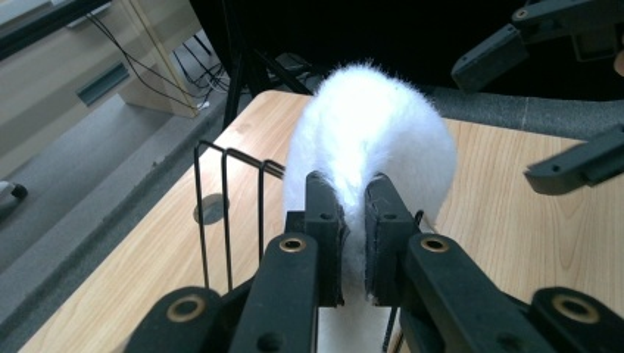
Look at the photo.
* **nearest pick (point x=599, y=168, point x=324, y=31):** point x=599, y=168
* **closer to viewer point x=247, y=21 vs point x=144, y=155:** point x=247, y=21
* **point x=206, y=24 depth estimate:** 1.3 metres
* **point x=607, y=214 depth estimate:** 0.3 metres
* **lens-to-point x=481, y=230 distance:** 0.3 metres
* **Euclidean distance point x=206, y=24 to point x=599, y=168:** 1.4 metres
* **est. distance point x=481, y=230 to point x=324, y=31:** 1.2 metres
